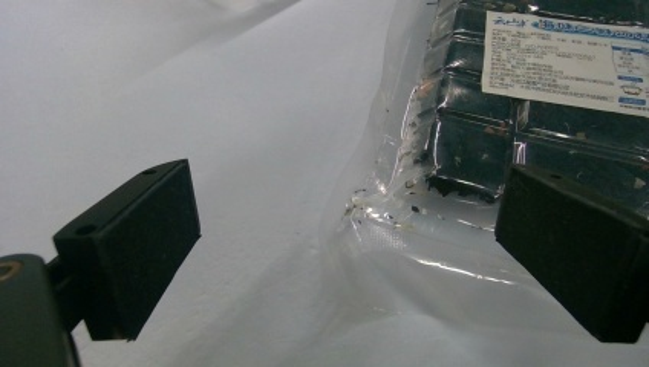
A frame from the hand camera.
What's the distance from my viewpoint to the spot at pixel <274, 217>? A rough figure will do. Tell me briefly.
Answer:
Roughly 145 mm.
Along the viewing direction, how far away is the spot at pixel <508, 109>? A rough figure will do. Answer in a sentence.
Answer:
It's roughly 147 mm from the lens.
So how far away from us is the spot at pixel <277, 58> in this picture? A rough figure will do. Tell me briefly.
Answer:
Around 202 mm.
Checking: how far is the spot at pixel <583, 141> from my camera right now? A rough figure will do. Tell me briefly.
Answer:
137 mm from the camera.
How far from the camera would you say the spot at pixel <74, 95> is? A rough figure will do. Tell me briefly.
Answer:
197 mm, roughly.
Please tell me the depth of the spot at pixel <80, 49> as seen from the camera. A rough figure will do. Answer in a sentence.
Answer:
It's about 221 mm away.
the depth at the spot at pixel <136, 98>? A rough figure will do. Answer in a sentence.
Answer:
The spot at pixel <136, 98> sits about 192 mm away.
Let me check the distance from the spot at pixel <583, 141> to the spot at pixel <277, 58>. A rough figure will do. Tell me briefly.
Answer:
Roughly 162 mm in a straight line.
